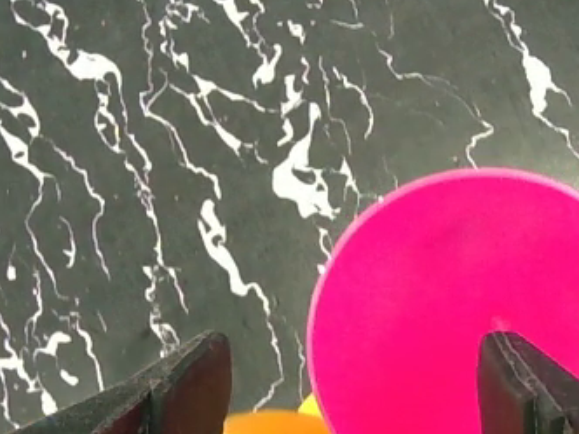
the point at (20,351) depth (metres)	0.394
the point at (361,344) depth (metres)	0.166
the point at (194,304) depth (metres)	0.362
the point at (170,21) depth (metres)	0.385
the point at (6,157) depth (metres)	0.411
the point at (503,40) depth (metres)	0.322
